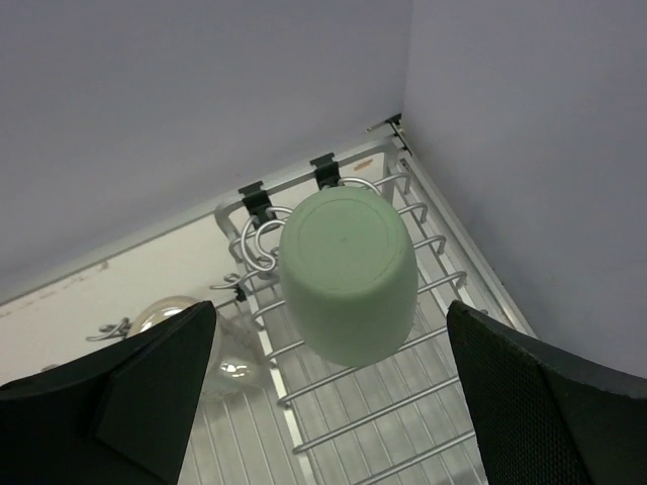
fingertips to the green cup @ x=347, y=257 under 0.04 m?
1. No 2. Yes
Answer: 2. Yes
